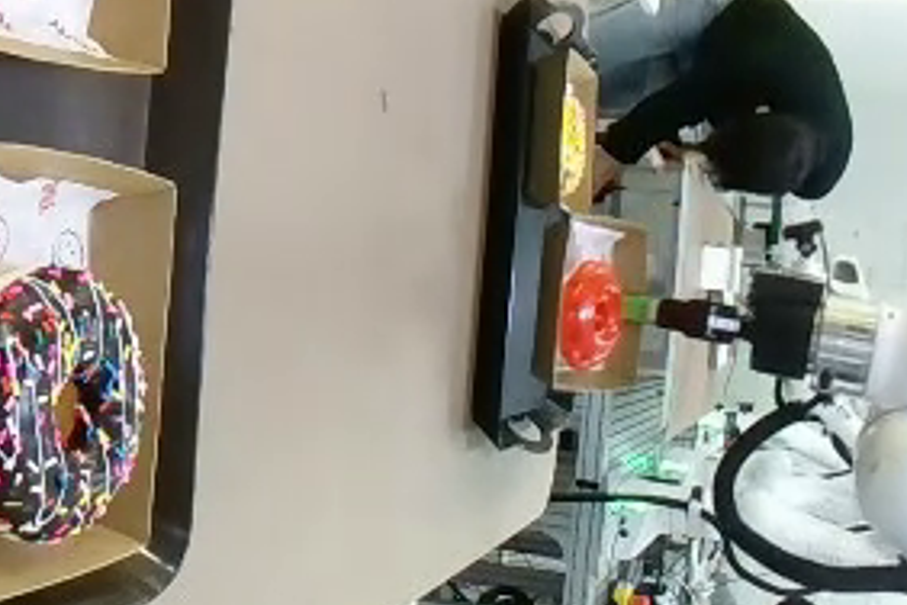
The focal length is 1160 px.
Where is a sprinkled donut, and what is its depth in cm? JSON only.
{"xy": [46, 329], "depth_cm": 37.1}
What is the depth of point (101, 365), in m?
0.393
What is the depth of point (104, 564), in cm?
46.2
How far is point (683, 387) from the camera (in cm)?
294.9
